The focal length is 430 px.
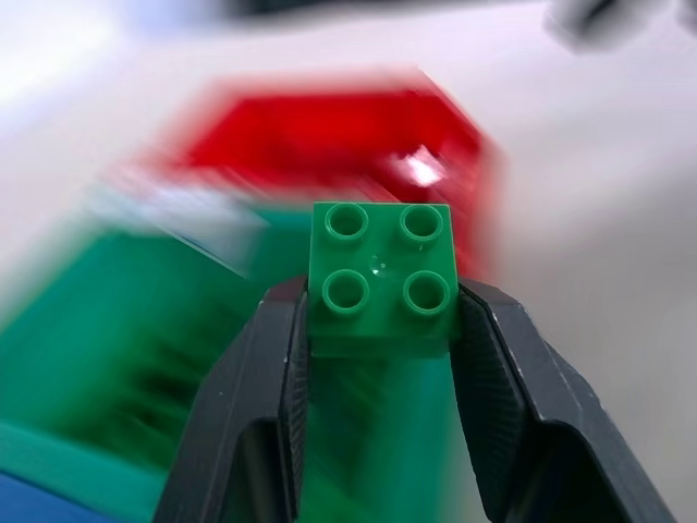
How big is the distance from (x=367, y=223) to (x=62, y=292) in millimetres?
157

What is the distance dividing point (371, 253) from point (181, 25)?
870 mm

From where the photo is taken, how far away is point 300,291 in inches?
3.41

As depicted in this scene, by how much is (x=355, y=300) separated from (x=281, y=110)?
9.64 inches

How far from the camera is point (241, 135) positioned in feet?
0.991

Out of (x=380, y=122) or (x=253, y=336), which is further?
(x=380, y=122)

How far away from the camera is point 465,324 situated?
0.270 ft

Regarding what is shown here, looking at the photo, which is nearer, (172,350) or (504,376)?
(504,376)

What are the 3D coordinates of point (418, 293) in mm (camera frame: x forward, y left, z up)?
(87, -14, -6)

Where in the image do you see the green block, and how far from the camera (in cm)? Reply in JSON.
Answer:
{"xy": [381, 278], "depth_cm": 8.9}

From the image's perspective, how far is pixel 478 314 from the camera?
76 mm

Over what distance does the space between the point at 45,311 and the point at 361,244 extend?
6.05 inches

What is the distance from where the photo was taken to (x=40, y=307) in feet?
0.572

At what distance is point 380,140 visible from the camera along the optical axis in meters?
0.289

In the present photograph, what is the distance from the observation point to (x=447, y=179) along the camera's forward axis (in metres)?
0.260

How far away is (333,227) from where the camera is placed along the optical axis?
9.6cm

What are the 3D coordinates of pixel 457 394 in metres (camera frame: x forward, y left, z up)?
(0.086, -0.022, -0.026)

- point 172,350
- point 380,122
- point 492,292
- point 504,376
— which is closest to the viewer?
point 504,376
